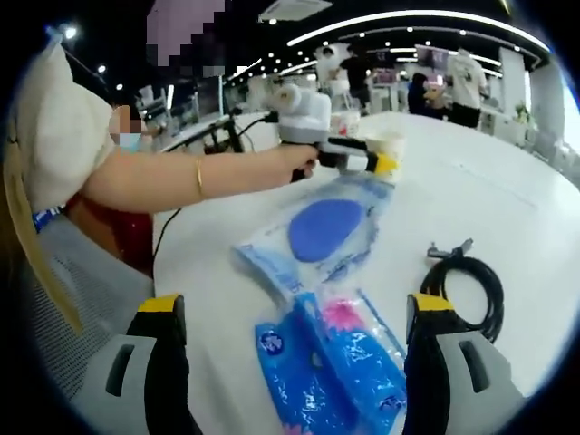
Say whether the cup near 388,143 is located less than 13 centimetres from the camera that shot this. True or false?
False.
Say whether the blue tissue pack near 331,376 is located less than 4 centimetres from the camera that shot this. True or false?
False.
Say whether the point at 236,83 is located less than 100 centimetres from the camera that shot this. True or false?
False.
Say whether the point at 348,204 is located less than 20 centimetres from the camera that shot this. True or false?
False.
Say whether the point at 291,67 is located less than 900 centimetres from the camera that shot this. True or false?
True.
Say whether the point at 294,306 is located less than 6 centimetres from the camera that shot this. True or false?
False.
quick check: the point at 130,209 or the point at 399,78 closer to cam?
The point at 130,209.
